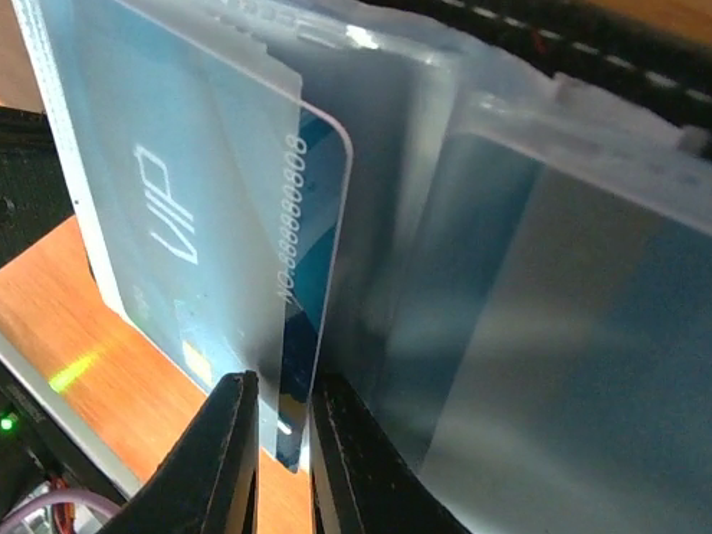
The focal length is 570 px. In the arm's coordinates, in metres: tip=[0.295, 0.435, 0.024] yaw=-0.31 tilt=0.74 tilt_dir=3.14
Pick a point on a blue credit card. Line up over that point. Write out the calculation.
Blue credit card: pixel (215, 174)
Spot straight below the gripper: (282, 400)
Offset right in the picture ≈ -0.010 m
Offset up in the picture ≈ 0.043 m
Picture right, in the arm's axes = (cos(yaw), sin(yaw)) = (cos(-0.31), sin(-0.31)) = (0.952, -0.305)
Picture up, in the arm's axes = (-sin(yaw), cos(yaw)) = (0.305, 0.952)
Move = offset right × picture right + offset up × picture up = -0.010 × (0.952, -0.305) + 0.043 × (0.305, 0.952) = (0.004, 0.044) m
Target = tip + move = (0.295, 0.435) + (0.004, 0.044) = (0.299, 0.479) m
Distance to move = √(0.004² + 0.044²) = 0.044 m
Lined up already (within 0.02 m)? 0.044 ≥ 0.02, so no
